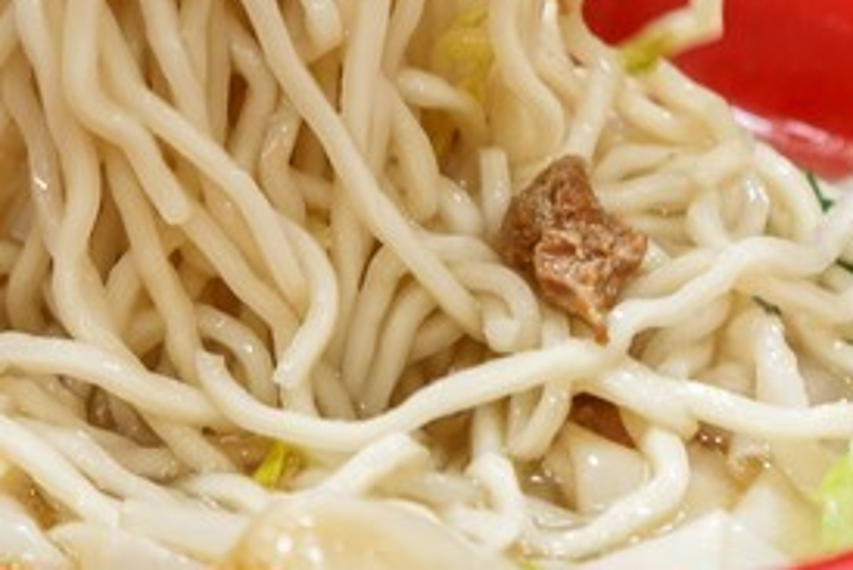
range to the bundle of noodles lifted located at [344, 135]: 16 in
range to the brown meat chunk located at [571, 244]: 16 in
range to the spot at pixel [409, 207]: 17 in
range to the spot at pixel [182, 232]: 16 in
range to the spot at pixel [241, 132]: 17 in
range to the spot at pixel [185, 42]: 16 in
